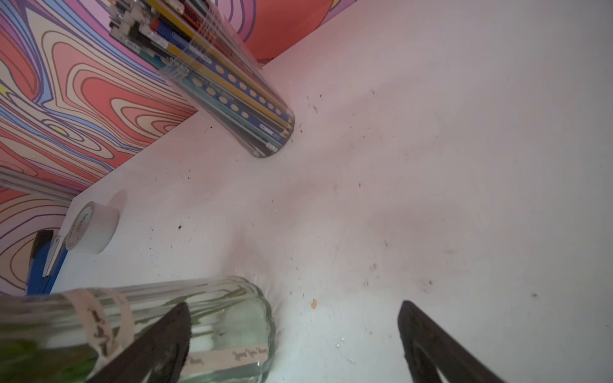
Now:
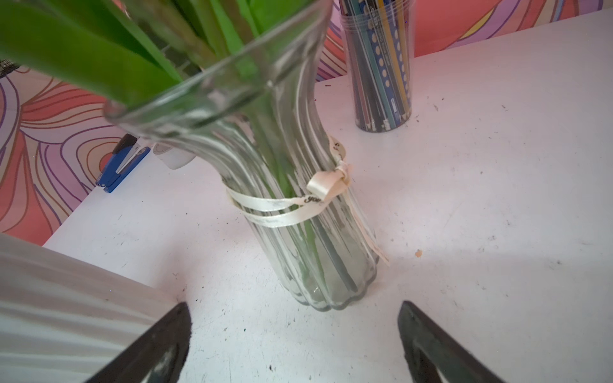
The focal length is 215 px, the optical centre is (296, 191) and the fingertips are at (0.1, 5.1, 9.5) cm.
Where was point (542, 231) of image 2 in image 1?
[415, 246]
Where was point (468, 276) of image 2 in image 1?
[356, 321]
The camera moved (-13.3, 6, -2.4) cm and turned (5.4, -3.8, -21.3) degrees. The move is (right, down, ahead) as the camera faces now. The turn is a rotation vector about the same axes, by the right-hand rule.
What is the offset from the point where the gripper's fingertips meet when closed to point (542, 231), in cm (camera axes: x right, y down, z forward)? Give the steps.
Same point in image 1: (415, 246)
Lens distortion: small
Corrected for the turn = (415, 246) rotated by (-5.4, 3.8, 21.3) degrees = (405, 316)
Parallax in x = 405 − 542 = -137 px
Pixels from centre = 405 − 296 = 109 px
Depth = (focal length × move right − pixels from centre × move ahead) ÷ parallax = (215 × (-13.3) − 109 × (-2.4)) ÷ (-137) = (-2859.5 − (-261.6)) ÷ (-137) = -2597.9 ÷ (-137) = 19.0 cm
Right of the camera ≈ 21.9 cm
Down from the camera ≈ 3.3 cm
From the fingertips = (right, down, depth) − fingertips = (21.9, 3.3, 19.0) − (0.1, 5.1, 9.5) = (21.8, -1.8, 9.5) cm
Between the fingers? no
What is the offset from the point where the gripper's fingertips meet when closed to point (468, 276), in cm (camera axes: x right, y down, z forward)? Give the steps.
Same point in image 1: (356, 321)
Lens distortion: small
Corrected for the turn = (356, 321) rotated by (-5.4, 3.8, 21.3) degrees = (316, 369)
Parallax in x = 316 − 468 = -152 px
Pixels from centre = 316 − 296 = 20 px
Depth = (focal length × move right − pixels from centre × move ahead) ÷ parallax = (215 × (-13.3) − 20 × (-2.4)) ÷ (-152) = (-2859.5 − (-48)) ÷ (-152) = -2811.5 ÷ (-152) = 18.5 cm
Right of the camera ≈ 14.9 cm
Down from the camera ≈ 6.9 cm
From the fingertips = (right, down, depth) − fingertips = (14.9, 6.9, 18.5) − (0.1, 5.1, 9.5) = (14.8, 1.8, 9.0) cm
Between the fingers? no
